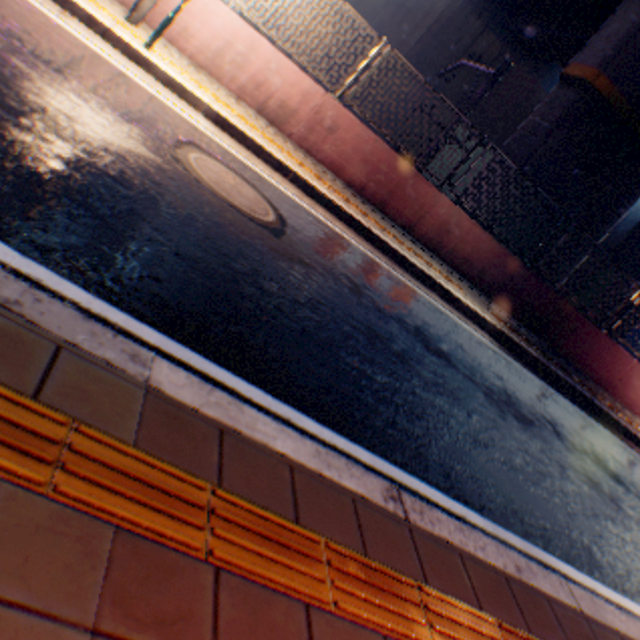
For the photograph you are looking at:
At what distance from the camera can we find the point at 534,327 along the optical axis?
12867 mm

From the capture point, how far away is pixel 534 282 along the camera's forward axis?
12.4m

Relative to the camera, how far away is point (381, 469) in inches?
156

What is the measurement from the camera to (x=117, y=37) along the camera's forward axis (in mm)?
7875

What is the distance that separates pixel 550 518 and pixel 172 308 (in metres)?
3.54

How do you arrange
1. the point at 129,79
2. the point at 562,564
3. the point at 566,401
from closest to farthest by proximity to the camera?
the point at 562,564 < the point at 129,79 < the point at 566,401

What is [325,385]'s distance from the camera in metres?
4.38

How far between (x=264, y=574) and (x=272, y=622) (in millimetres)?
159

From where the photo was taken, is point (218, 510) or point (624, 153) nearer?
point (218, 510)

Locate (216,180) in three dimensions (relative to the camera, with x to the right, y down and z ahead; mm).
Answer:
(-965, -1412, 6536)

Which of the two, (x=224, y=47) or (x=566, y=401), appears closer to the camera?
(x=224, y=47)

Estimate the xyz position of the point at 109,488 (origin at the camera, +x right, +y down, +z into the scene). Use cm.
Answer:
(-58, 47, 215)

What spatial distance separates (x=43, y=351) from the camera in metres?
2.44

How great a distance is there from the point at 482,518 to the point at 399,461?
73cm

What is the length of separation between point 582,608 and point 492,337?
22.9 feet

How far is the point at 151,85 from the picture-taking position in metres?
7.86

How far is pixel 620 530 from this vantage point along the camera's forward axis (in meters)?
6.52

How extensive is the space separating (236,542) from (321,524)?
49 centimetres

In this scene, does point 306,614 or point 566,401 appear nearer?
point 306,614

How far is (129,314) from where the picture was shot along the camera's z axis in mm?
3462

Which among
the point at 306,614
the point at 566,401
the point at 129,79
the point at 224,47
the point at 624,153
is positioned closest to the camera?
the point at 306,614

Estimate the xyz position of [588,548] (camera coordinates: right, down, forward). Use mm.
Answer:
(2280, 1896, 5384)

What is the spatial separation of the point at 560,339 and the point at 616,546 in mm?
7669
